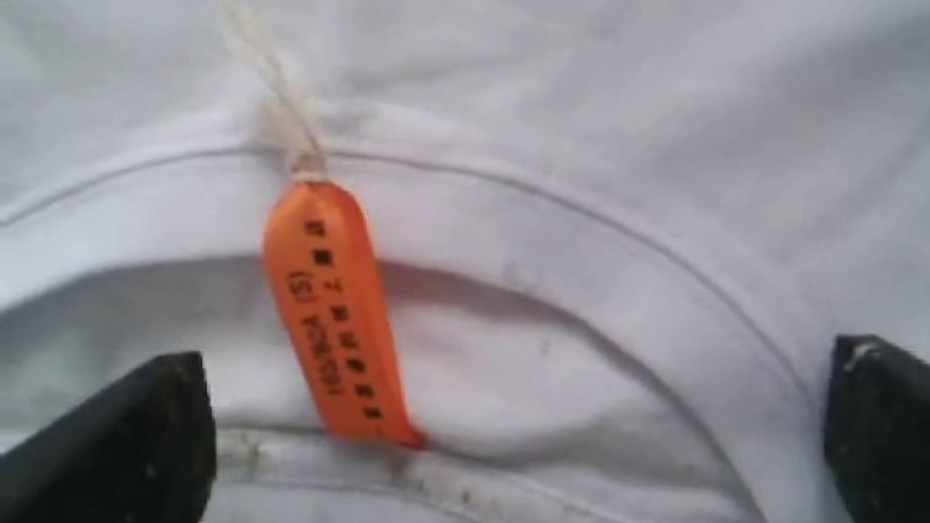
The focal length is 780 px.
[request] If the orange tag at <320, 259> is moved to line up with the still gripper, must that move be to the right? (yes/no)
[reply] yes
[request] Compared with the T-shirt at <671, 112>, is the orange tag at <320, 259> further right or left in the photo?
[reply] left
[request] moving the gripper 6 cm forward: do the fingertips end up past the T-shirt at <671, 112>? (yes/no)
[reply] yes
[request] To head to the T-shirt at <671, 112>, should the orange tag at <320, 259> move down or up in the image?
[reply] up
